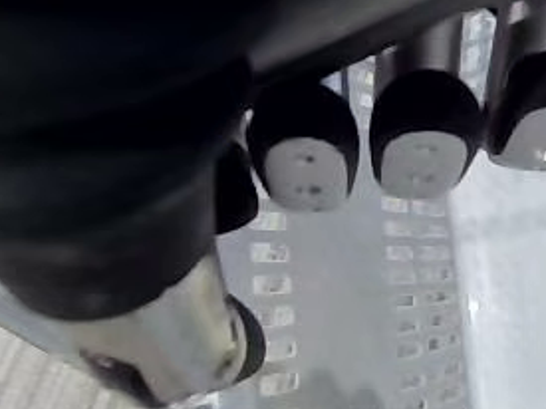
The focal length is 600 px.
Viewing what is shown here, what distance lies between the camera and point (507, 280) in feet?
1.066

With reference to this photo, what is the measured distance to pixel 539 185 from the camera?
0.326 meters

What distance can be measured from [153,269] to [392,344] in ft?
0.758

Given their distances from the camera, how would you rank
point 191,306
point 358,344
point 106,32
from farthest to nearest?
1. point 358,344
2. point 191,306
3. point 106,32

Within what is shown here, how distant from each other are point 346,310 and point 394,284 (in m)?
0.035

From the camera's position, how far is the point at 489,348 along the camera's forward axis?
0.327m

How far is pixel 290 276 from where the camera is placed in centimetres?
24.1

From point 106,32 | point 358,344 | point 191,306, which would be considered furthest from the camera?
point 358,344

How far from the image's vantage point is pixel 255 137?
0.103m

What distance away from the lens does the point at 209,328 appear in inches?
3.57

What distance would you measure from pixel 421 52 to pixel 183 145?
5.8 cm

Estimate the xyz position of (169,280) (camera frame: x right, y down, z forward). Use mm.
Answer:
(-13, 10, 76)

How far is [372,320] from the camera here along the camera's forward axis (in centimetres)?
27.5

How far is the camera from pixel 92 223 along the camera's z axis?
64 mm

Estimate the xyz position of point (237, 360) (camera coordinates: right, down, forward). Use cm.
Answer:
(-0.6, 2.8, 10.6)

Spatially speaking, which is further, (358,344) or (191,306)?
(358,344)

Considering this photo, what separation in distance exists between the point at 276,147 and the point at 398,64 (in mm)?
27

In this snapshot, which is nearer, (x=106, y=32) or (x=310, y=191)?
(x=106, y=32)

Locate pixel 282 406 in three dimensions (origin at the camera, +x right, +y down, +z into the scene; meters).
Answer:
(0.004, 0.076, 0.223)

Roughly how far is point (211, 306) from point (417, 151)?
4.6 centimetres

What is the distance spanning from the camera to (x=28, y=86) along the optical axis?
0.052 metres

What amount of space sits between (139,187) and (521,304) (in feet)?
0.987
